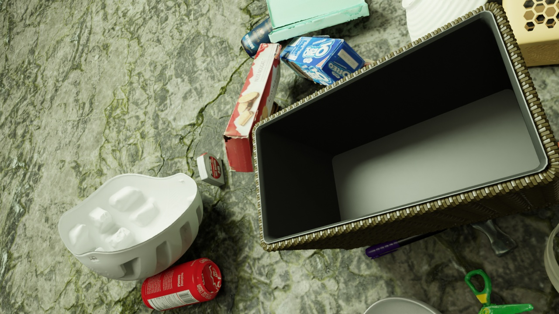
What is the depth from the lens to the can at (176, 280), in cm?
73.6
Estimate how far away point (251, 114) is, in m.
0.645
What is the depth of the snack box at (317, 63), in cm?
68.9
